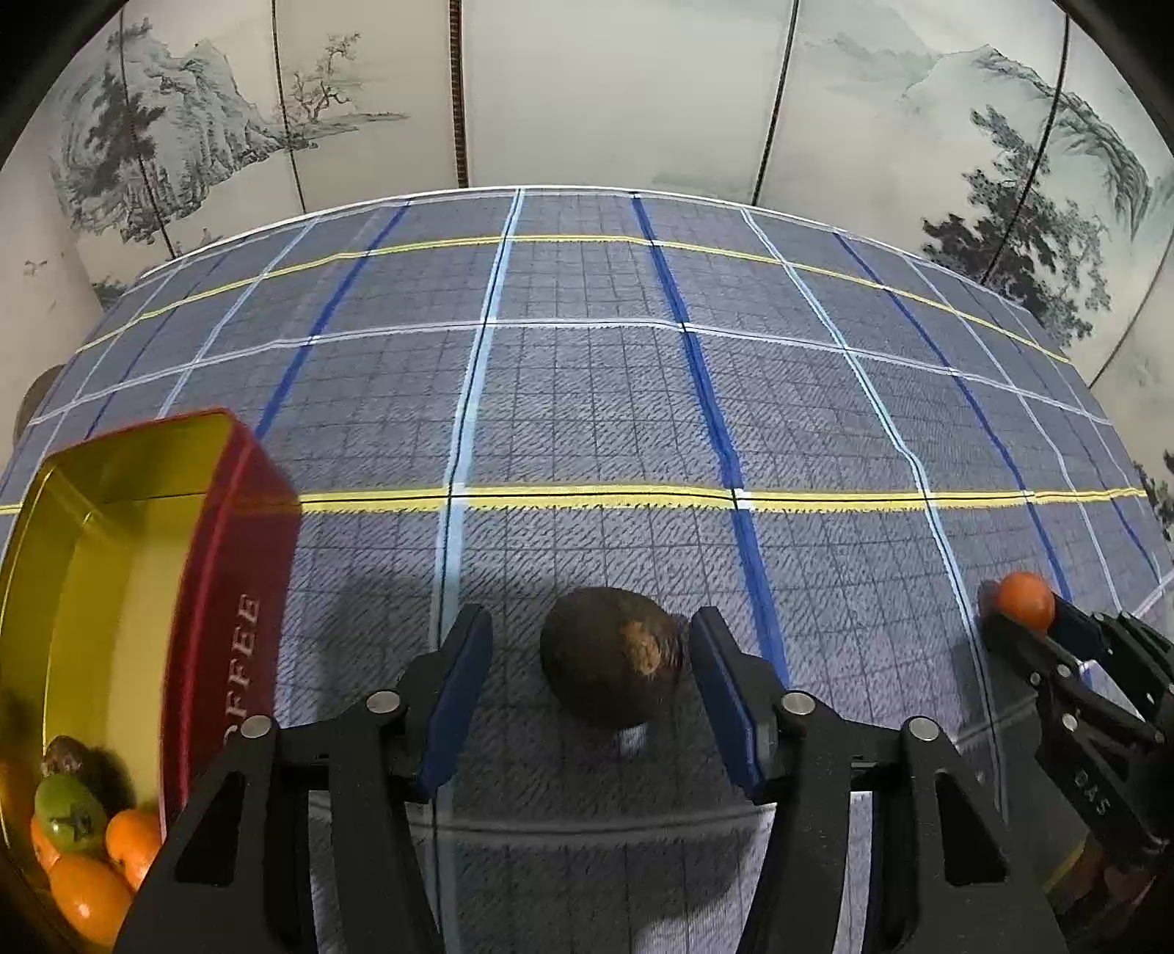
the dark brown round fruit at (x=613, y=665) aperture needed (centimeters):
3.8
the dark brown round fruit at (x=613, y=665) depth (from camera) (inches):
4.1
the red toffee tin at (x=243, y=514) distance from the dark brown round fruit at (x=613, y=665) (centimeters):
11.7
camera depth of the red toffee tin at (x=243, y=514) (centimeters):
10.9
